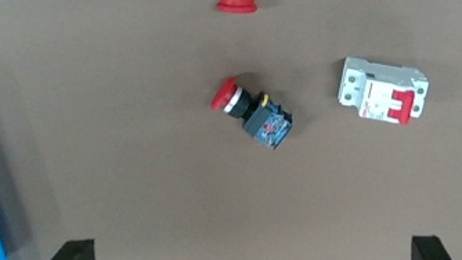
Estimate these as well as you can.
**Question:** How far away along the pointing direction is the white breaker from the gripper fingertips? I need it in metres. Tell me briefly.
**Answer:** 0.307 meters ahead.

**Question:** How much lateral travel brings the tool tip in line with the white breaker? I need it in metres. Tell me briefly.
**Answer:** Looks like 0.099 meters to the right.

